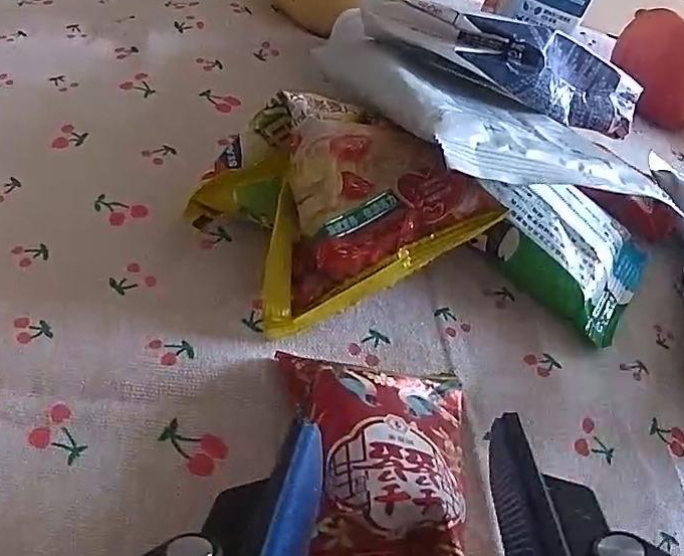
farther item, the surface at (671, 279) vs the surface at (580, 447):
the surface at (671, 279)
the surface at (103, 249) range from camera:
181 mm
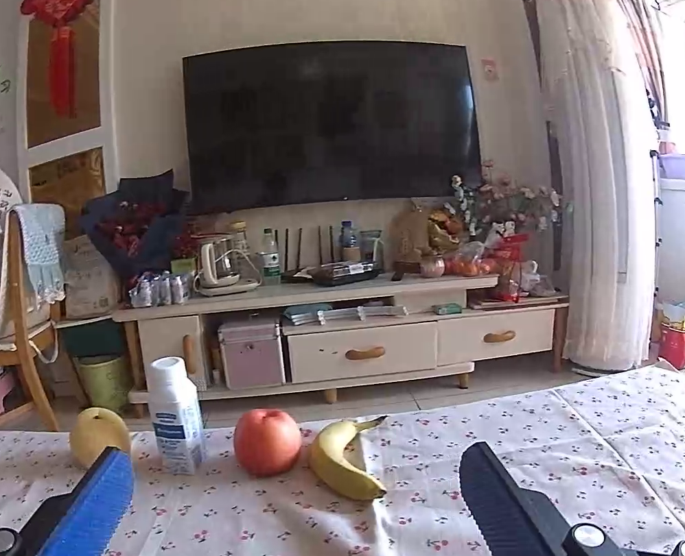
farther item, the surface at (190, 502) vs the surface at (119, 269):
the surface at (119, 269)
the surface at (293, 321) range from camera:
1524 mm
